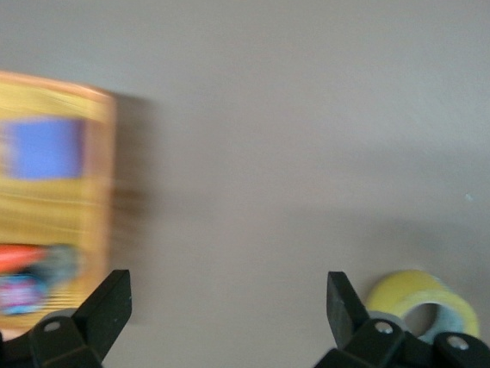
| the tape lateral offset from jaws | 7 in right |
| axial distance tip to the tape | 8 in |
